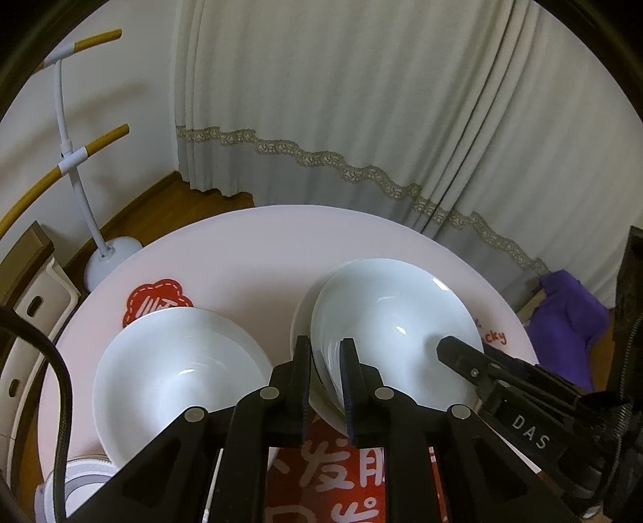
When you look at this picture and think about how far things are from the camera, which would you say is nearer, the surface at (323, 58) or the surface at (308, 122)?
The surface at (323, 58)
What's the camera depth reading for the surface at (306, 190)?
100.2 centimetres
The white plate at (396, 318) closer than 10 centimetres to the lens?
No
